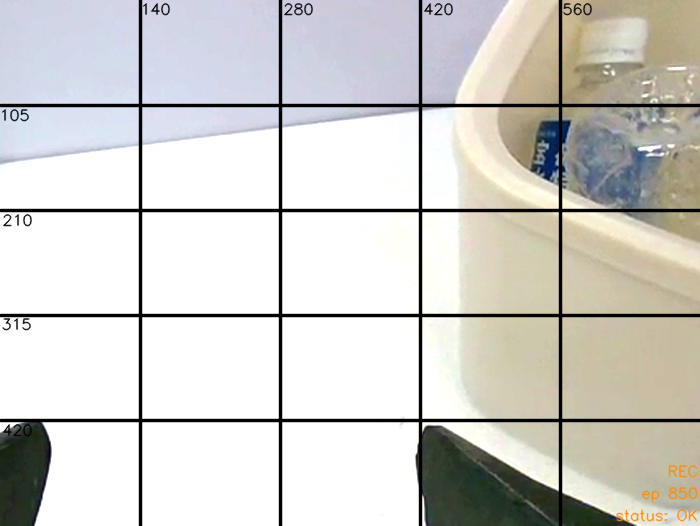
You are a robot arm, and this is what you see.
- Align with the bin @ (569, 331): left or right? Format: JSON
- {"value": "right"}
